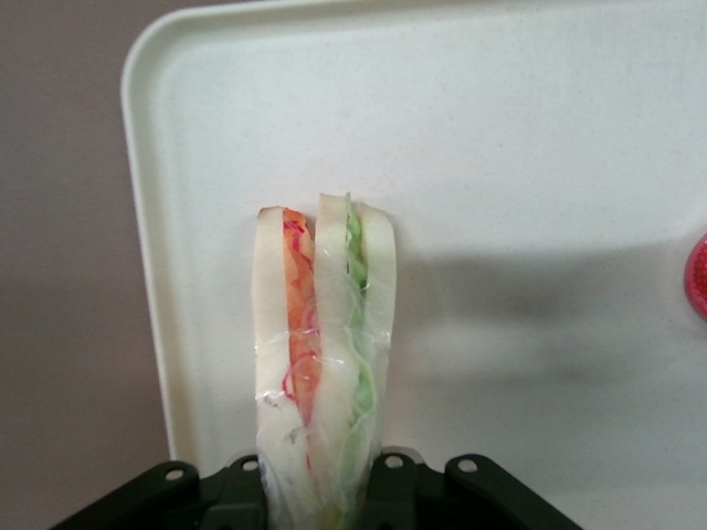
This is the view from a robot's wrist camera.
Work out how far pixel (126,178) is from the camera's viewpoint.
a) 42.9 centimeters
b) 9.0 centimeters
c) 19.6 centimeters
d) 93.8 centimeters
c
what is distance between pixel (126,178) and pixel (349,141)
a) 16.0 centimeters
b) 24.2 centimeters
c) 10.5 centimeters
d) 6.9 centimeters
c
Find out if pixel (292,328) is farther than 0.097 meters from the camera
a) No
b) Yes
b
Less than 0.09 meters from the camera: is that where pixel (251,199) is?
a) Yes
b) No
b
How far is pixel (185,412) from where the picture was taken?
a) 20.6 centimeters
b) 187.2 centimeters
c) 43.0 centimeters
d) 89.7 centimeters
a
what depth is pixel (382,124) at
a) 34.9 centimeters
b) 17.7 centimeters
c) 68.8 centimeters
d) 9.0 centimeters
b
